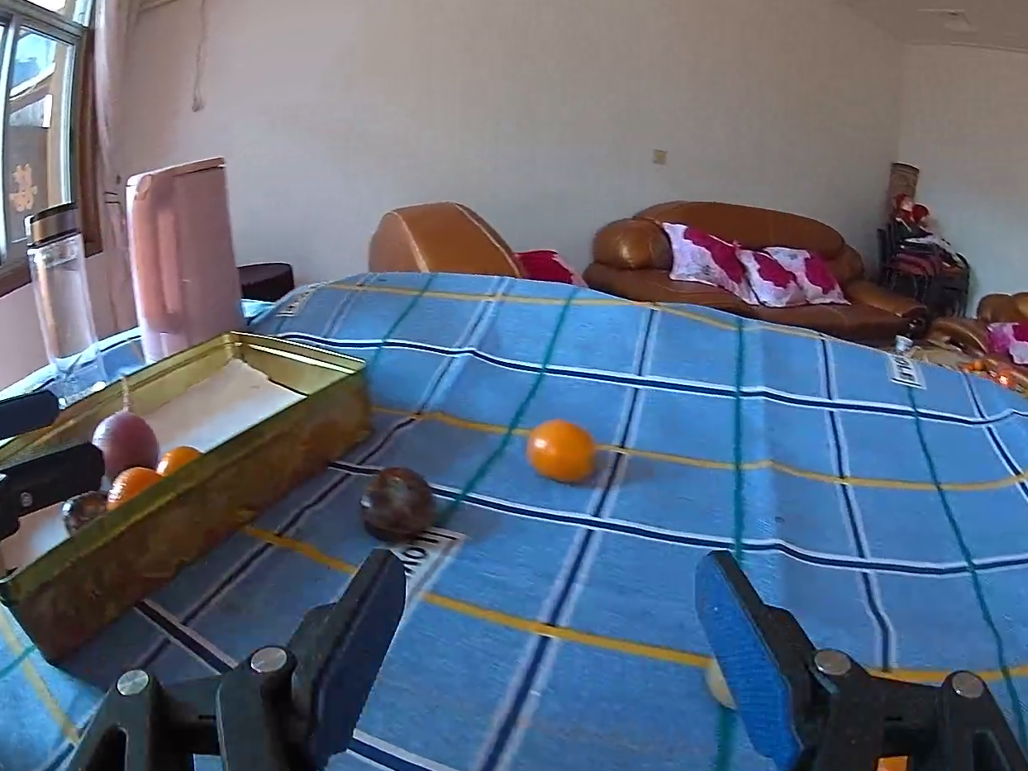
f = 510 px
Before the grasp: does the small orange @ (561, 449) fit within a 2 cm grip aperture?
No
Can you measure the blue checked tablecloth @ (788, 484) to the dark brown fruit @ (397, 502)? A rough figure will do.
The straight-line distance between the blue checked tablecloth @ (788, 484) and the dark brown fruit @ (397, 502) is 23 cm.
what is distance of the small orange @ (561, 449) to the camera
A rough figure will do.
The camera sees the small orange @ (561, 449) at a depth of 29 cm.
